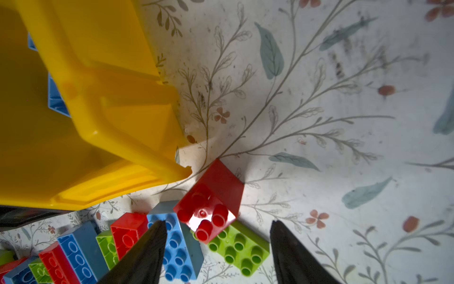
Using the green brick at (104, 239) as the baseline, is the chunky red studded plastic brick at (207, 209) farther from the camera or closer to it? Answer: closer
Would you say the chunky red studded plastic brick at (207, 209) is wider than 1 cm? True or false? Answer: true
If you use the green brick at (104, 239) as a reference, is the chunky red studded plastic brick at (207, 209) on the left or the right in the photo? Answer: right
